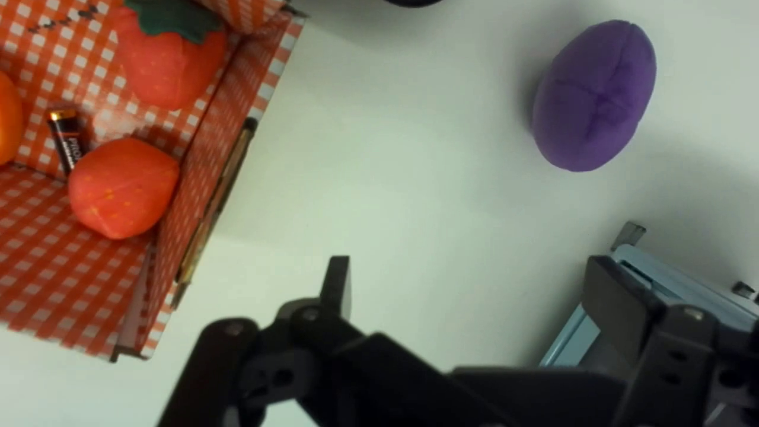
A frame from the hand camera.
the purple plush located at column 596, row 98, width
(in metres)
I'd put it at 0.06 m.
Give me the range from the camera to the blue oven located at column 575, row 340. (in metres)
Roughly 0.34 m.
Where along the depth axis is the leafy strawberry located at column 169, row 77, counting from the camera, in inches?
Estimated at 8 in.
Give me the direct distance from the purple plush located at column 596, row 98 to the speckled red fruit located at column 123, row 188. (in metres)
Close to 0.25 m.
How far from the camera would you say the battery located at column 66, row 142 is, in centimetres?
The camera is 24 cm from the battery located at column 66, row 142.
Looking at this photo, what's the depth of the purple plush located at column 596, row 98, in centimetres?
24 cm, roughly.
